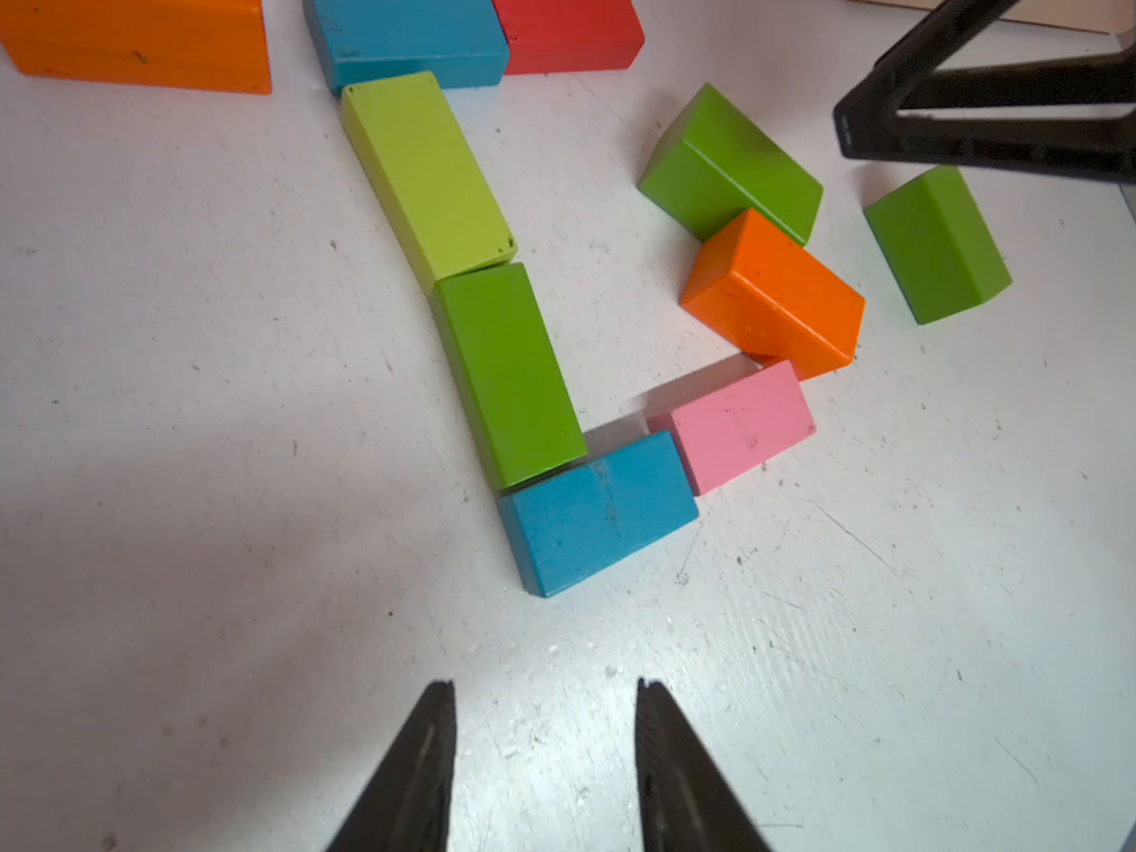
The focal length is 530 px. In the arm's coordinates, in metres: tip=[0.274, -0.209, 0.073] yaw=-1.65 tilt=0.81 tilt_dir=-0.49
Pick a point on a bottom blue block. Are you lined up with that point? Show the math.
Bottom blue block: pixel (577, 521)
Spot straight below the gripper: (458, 658)
Gap right in the picture ≈ 0.031 m
Gap up in the picture ≈ 0.036 m
Picture right, in the arm's axes = (cos(yaw), sin(yaw)) = (cos(-1.65), sin(-1.65)) = (-0.079, -0.997)
Picture up, in the arm's axes = (-sin(yaw), cos(yaw)) = (0.997, -0.079)
Move = gap right × picture right + gap up × picture up = 0.031 × (-0.079, -0.997) + 0.036 × (0.997, -0.079) = (0.033, -0.034) m
New position = tip + move = (0.274, -0.209) + (0.033, -0.034) = (0.307, -0.243) m
Distance to move = √(0.033² + (-0.034)²) = 0.047 m
Lined up (within 0.02 m)? 0.047 ≥ 0.02, so no
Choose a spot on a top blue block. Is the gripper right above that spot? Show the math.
Top blue block: pixel (393, 24)
Spot straight below the gripper: (458, 658)
Gap right in the picture ≈ -0.032 m
Gap up in the picture ≈ 0.175 m
Picture right, in the arm's axes = (cos(yaw), sin(yaw)) = (cos(-1.65), sin(-1.65)) = (-0.079, -0.997)
Picture up, in the arm's axes = (-sin(yaw), cos(yaw)) = (0.997, -0.079)
Move = gap right × picture right + gap up × picture up = -0.032 × (-0.079, -0.997) + 0.175 × (0.997, -0.079) = (0.177, 0.018) m
New position = tip + move = (0.274, -0.209) + (0.177, 0.018) = (0.451, -0.191) m
Distance to move = √(0.177² + 0.018²) = 0.178 m
Lined up (within 0.02 m)? 0.178 ≥ 0.02, so no
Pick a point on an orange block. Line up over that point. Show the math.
Orange block: pixel (104, 14)
Spot straight below the gripper: (458, 658)
Gap right in the picture ≈ -0.098 m
Gap up in the picture ≈ 0.144 m
Picture right, in the arm's axes = (cos(yaw), sin(yaw)) = (cos(-1.65), sin(-1.65)) = (-0.079, -0.997)
Picture up, in the arm's axes = (-sin(yaw), cos(yaw)) = (0.997, -0.079)
Move = gap right × picture right + gap up × picture up = -0.098 × (-0.079, -0.997) + 0.144 × (0.997, -0.079) = (0.151, 0.086) m
New position = tip + move = (0.274, -0.209) + (0.151, 0.086) = (0.425, -0.123) m
Distance to move = √(0.151² + 0.086²) = 0.174 m
Lined up to begin with (within 0.02 m)? 0.174 ≥ 0.02, so no
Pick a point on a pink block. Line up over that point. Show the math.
Pink block: pixel (751, 418)
Spot straight below the gripper: (458, 658)
Gap right in the picture ≈ 0.099 m
Gap up in the picture ≈ 0.070 m
Picture right, in the arm's axes = (cos(yaw), sin(yaw)) = (cos(-1.65), sin(-1.65)) = (-0.079, -0.997)
Picture up, in the arm's axes = (-sin(yaw), cos(yaw)) = (0.997, -0.079)
Move = gap right × picture right + gap up × picture up = 0.099 × (-0.079, -0.997) + 0.070 × (0.997, -0.079) = (0.062, -0.104) m
New position = tip + move = (0.274, -0.209) + (0.062, -0.104) = (0.336, -0.313) m
Distance to move = √(0.062² + (-0.104)²) = 0.121 m
Lined up to begin with (within 0.02 m)? 0.121 ≥ 0.02, so no
